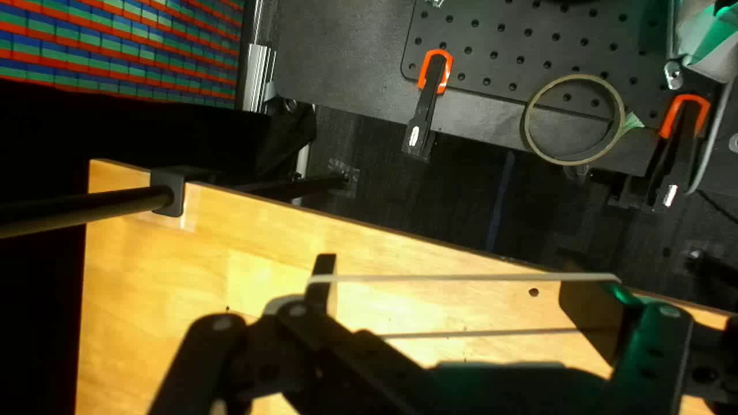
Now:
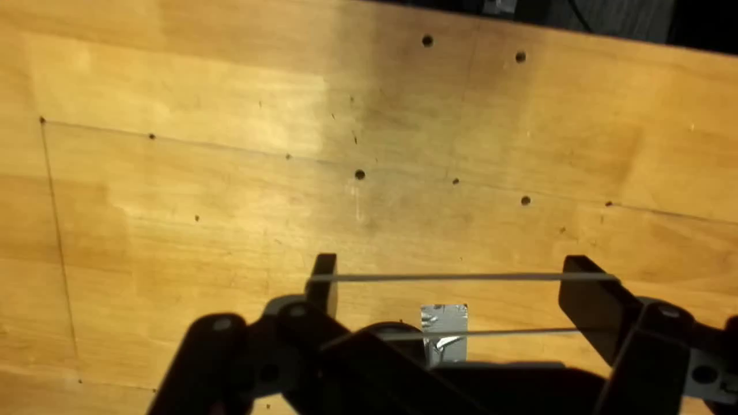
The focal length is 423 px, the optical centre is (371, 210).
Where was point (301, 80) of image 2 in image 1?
[426, 307]
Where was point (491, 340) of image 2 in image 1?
out of view
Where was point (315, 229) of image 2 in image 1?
out of view
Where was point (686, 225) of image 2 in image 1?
out of view
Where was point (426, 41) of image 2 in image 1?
[533, 292]
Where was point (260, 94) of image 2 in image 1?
[392, 311]
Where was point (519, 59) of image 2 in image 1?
hidden
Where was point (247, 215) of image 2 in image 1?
hidden
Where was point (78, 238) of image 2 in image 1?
hidden
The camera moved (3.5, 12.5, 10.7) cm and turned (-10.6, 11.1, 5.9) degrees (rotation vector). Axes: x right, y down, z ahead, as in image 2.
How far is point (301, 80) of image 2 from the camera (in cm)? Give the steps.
Match in image 1: (426, 307)
Lens distortion: small
Without the rotation = (426, 307) rotated by (10.6, -11.1, -5.9) degrees = (349, 225)
Parallax in y = 225 - 80 = 145 px
Pixels from centre = 225 - 210 = 15 px
Depth = (focal length · move down - pixels from centre · move ahead) / parallax = (423 · 12.5 - 15 · 10.7) / 145 = (5287.5 - 160.5) / 145 = 5127 / 145 = 35.4 cm
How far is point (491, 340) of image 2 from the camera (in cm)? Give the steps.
Match in image 1: out of view, so can't triangulate
Depth by eye ≈ 45.8 cm
